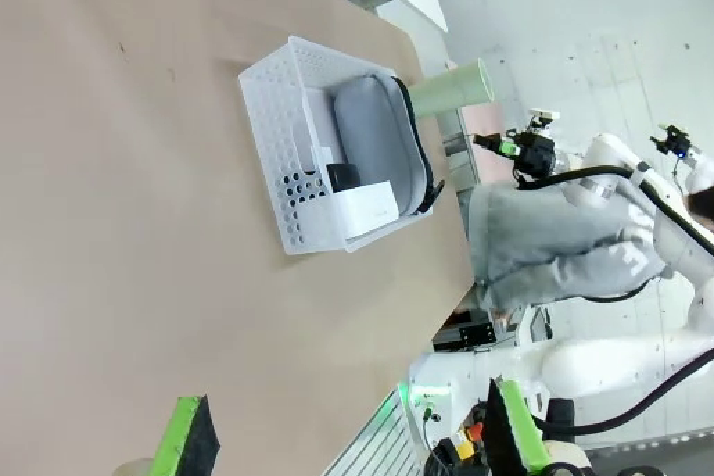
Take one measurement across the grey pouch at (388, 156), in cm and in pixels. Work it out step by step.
True size ~ 18.9 cm
Edge pixels: (358, 78), (412, 215)
Size in the image = sqrt((412 - 358)**2 + (215 - 78)**2) = 147 px
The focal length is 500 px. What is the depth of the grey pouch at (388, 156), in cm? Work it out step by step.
Distance from the camera = focal length * true size / size in the image = 500 * 18.9 / 147 = 64.3 cm
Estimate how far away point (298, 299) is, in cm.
50.8
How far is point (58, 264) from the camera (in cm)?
29.2
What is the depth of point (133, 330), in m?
0.33
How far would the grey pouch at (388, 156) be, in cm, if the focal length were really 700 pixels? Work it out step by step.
Distance from the camera = focal length * true size / size in the image = 700 * 18.9 / 147 = 90.0 cm
